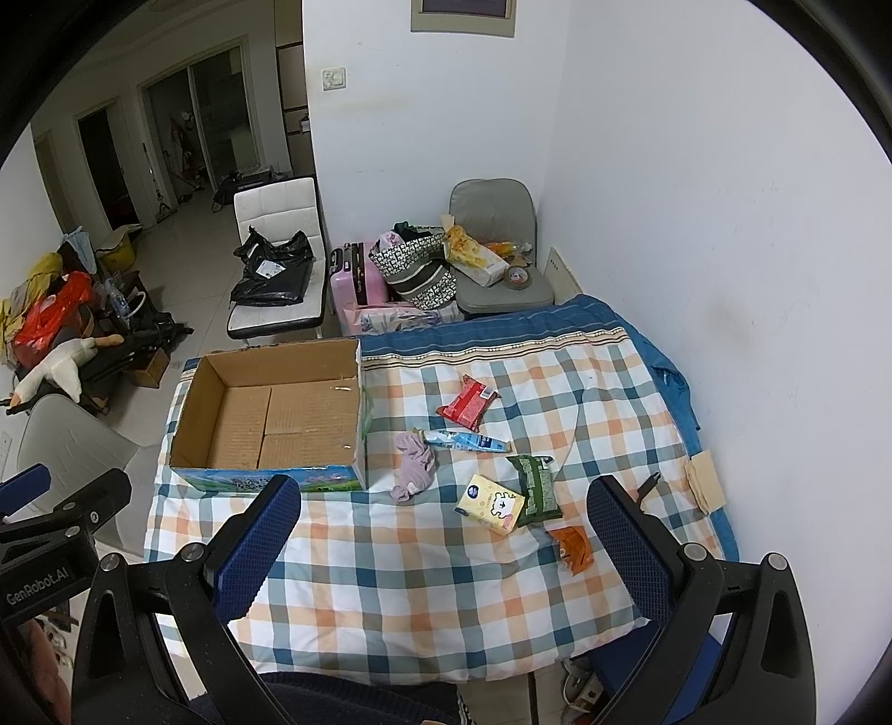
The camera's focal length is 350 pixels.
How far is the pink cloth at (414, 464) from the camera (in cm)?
56.3
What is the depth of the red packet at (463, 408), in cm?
65.7
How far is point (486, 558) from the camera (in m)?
0.473
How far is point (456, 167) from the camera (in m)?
1.233
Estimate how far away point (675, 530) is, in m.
0.494
